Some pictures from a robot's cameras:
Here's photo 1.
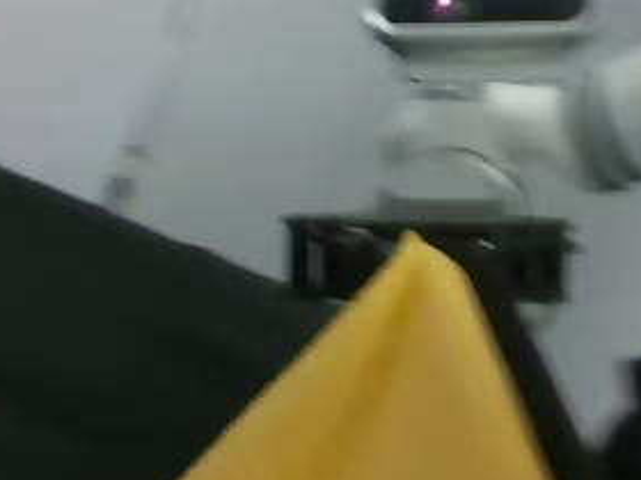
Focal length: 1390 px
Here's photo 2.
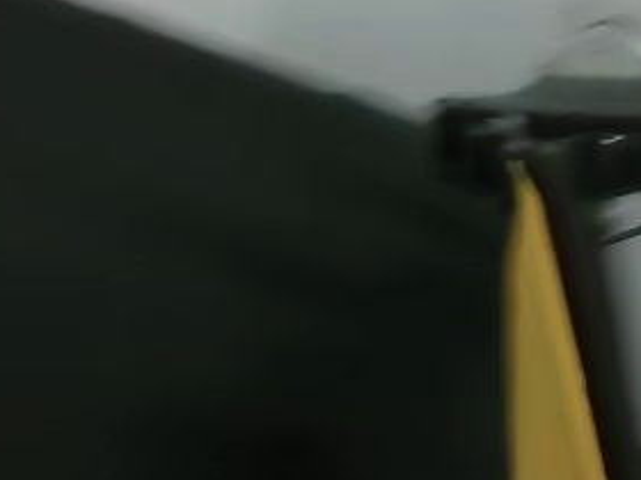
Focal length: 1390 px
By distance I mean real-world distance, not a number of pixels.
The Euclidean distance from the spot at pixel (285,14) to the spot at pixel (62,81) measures 20.3 cm.
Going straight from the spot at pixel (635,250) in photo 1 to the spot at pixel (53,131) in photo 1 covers 49.7 cm.
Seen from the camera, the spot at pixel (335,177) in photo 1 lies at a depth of 102.6 cm.
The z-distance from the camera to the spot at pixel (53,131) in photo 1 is 91.9 cm.
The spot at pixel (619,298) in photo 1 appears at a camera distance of 115.7 cm.
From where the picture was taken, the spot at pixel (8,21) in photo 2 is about 80.6 cm away.
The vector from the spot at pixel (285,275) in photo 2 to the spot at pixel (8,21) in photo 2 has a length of 22.5 cm.
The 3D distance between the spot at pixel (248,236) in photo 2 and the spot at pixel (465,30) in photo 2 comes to 30.2 cm.
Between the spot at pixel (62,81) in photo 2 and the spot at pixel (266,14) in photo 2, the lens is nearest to the spot at pixel (62,81) in photo 2.
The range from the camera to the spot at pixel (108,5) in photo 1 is 89.9 cm.
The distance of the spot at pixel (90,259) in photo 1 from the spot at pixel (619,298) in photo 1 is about 51.2 cm.
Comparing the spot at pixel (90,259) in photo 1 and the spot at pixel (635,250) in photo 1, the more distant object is the spot at pixel (635,250) in photo 1.
